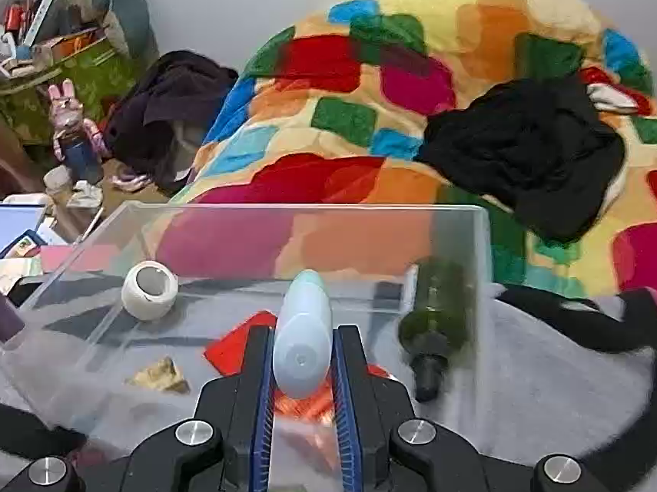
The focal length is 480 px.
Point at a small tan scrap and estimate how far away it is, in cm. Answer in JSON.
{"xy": [160, 374], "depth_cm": 27.4}
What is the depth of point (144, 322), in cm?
34.0
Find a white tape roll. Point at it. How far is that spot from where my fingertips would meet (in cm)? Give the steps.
Where the fingertips would meet: pixel (299, 355), depth ≈ 12.9 cm
White tape roll: pixel (150, 292), depth ≈ 33.2 cm
Forward = object depth - fingertip depth = 33.2 - 12.9 = 20.3 cm
Right of the fingertips ≈ -10.6 cm
Down from the fingertips ≈ 1.2 cm
Total distance = √(forward² + right² + down²) = √(20.3² + (-10.6)² + 1.2²) = 22.9 cm
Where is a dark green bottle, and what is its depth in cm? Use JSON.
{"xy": [437, 318], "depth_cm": 24.6}
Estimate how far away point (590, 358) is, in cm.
22.7
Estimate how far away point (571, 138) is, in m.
0.594
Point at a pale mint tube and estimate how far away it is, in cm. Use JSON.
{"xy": [303, 345], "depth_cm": 10.6}
